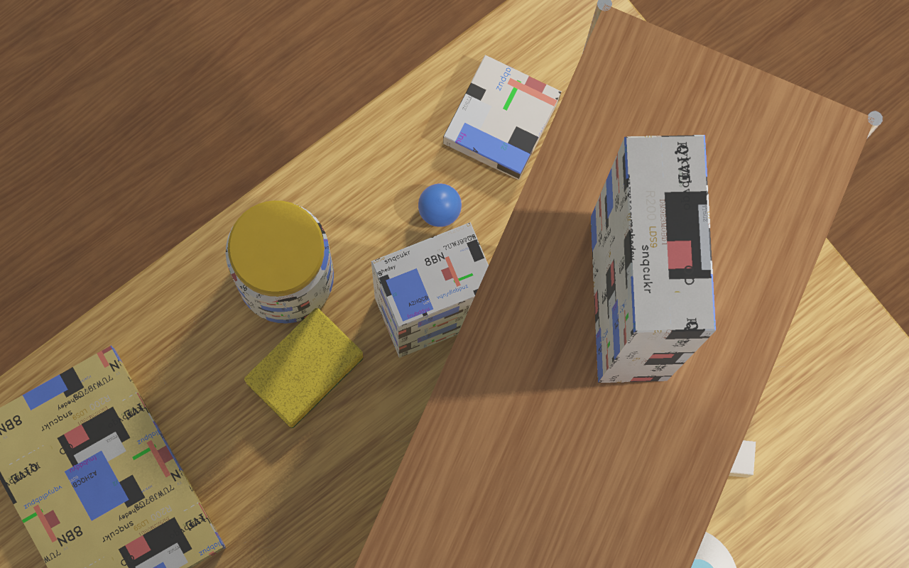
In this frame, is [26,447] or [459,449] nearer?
[459,449]

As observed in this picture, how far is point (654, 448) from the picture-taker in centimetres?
101.7

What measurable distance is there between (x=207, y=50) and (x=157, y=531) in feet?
4.022

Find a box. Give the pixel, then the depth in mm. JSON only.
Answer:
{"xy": [429, 287], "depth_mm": 1576}

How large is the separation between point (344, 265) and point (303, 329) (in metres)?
0.078

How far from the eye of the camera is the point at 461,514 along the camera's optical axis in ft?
3.306

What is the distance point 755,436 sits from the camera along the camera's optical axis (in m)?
1.729

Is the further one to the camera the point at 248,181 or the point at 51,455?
the point at 248,181

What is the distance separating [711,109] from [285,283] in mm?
632

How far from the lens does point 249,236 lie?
5.300 ft

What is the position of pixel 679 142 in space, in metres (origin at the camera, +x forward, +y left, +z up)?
(0.875, -0.103, 0.065)

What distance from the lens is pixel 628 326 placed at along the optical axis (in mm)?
877

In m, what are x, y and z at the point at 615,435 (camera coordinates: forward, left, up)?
(1.018, -0.086, -0.081)

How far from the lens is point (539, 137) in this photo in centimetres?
176.2

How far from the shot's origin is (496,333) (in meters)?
1.026

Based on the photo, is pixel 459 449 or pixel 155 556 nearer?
pixel 459 449

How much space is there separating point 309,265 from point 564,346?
0.615 metres

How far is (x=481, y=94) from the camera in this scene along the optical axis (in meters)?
1.756
